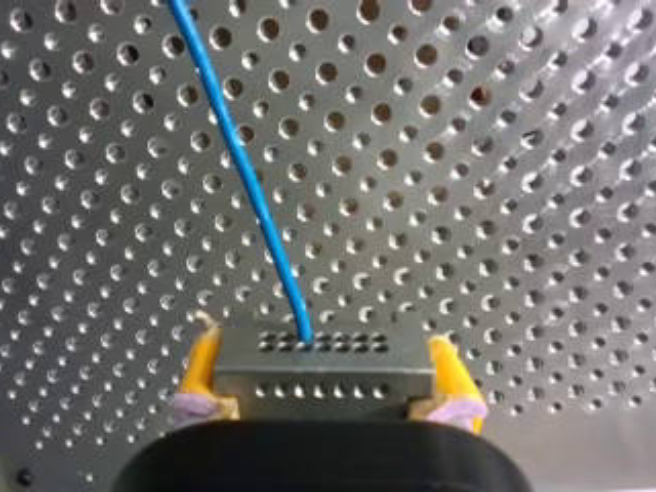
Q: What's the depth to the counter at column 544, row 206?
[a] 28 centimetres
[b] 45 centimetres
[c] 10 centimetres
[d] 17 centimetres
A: [a] 28 centimetres
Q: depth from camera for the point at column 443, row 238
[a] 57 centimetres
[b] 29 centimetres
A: [b] 29 centimetres
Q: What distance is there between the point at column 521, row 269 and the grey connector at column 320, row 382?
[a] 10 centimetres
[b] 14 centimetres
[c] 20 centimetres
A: [c] 20 centimetres
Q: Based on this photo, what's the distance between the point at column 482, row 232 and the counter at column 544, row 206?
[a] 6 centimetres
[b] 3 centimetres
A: [b] 3 centimetres
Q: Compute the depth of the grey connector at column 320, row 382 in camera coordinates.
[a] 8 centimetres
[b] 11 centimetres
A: [b] 11 centimetres
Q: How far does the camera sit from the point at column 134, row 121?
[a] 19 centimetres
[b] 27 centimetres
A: [b] 27 centimetres
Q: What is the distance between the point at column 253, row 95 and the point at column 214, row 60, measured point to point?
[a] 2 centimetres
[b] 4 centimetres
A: [a] 2 centimetres
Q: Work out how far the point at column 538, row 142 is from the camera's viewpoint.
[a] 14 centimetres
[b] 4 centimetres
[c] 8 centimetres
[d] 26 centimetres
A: [d] 26 centimetres
